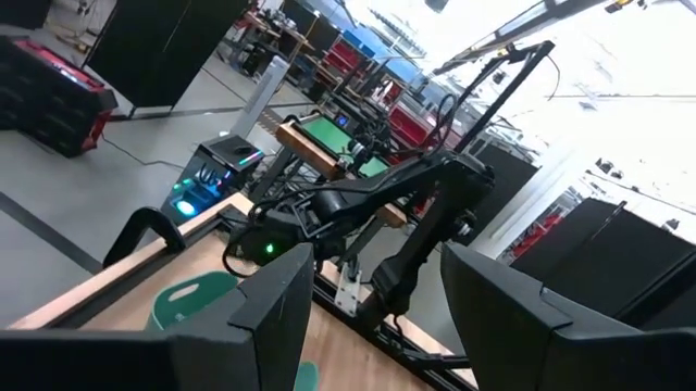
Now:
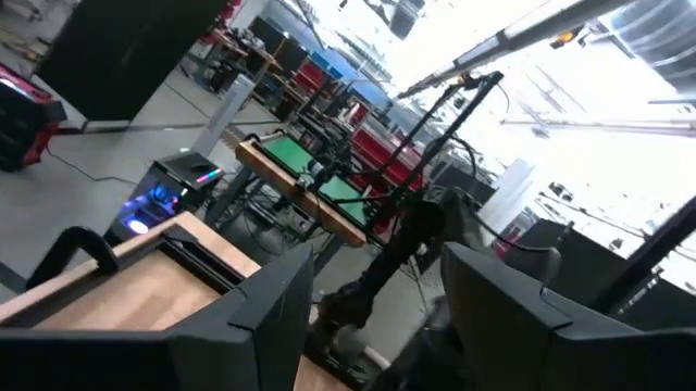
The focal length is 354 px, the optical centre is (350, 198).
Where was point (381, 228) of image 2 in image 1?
[417, 209]
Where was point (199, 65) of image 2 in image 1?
[234, 49]
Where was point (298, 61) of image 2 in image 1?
[330, 40]
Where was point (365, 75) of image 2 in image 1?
[399, 52]
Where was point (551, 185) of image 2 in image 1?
[599, 161]
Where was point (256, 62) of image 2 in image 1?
[288, 43]
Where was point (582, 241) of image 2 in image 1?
[634, 222]
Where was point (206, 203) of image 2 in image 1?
[246, 185]
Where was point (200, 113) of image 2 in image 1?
[237, 97]
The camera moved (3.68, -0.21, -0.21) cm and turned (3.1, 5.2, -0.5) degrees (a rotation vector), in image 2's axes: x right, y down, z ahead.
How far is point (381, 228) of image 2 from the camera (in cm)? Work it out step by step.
Same point in image 1: (417, 209)
Lens distortion: small
Without the rotation = (417, 209) rotated by (-3.1, -5.2, 0.5) degrees = (384, 228)
Parallax in x = 384 − 381 = 3 px, too small to triangulate
Depth by eye ≈ 192.5 cm
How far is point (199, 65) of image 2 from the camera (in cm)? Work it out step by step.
Same point in image 1: (234, 49)
Lens distortion: small
Without the rotation = (234, 49) rotated by (-3.1, -5.2, 0.5) degrees = (201, 65)
Parallax in x = 201 − 199 = 2 px, too small to triangulate
Depth by eye ≈ 509.0 cm
